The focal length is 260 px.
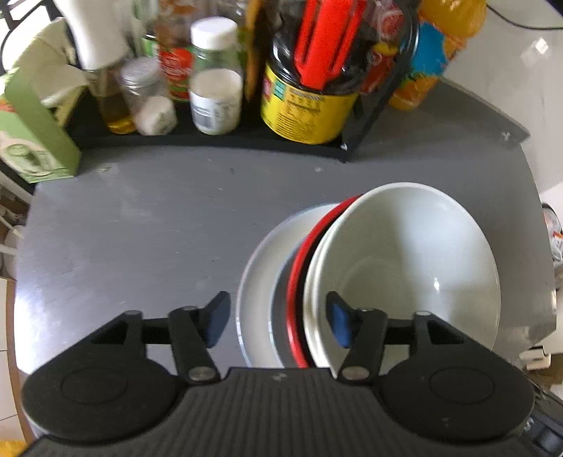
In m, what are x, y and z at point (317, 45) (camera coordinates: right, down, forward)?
(0.029, -0.142, 0.155)

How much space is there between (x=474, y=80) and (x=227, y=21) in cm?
46.8

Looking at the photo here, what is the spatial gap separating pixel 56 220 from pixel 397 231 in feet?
1.152

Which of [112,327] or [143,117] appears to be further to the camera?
[143,117]

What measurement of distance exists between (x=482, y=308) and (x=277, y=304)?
0.545 ft

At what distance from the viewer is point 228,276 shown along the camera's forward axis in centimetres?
24.4

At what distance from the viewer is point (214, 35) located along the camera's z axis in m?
0.160

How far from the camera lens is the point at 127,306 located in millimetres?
219

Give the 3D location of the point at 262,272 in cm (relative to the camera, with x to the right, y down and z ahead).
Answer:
(-1.4, 3.1, 22.2)

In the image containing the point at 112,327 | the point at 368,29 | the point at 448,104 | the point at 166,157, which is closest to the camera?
the point at 112,327

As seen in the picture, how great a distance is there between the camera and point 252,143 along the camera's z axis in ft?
0.896

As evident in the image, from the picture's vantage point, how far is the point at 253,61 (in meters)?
0.216

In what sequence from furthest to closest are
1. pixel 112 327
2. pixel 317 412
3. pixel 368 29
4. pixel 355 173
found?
pixel 355 173
pixel 368 29
pixel 112 327
pixel 317 412

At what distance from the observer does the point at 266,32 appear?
190mm

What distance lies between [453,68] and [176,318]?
1.766ft

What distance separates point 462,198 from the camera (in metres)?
0.325

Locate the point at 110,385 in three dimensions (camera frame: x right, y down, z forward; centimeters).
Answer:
(-4.3, 3.8, 4.8)

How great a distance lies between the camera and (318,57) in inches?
6.51

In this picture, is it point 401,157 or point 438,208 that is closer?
point 438,208

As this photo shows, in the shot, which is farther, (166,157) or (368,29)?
(166,157)

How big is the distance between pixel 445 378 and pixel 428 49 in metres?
0.363

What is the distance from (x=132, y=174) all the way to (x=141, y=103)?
0.084m

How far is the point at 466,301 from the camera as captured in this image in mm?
160
